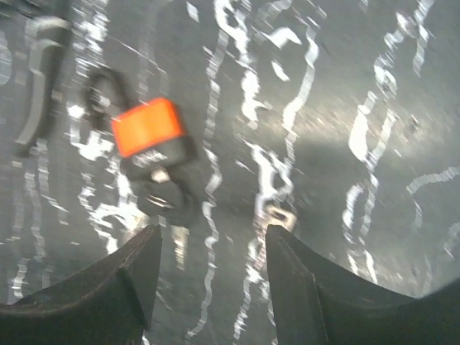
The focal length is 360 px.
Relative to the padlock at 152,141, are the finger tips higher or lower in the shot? lower
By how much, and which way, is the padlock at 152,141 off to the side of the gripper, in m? left 0.032
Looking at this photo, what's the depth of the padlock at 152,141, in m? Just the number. 0.222
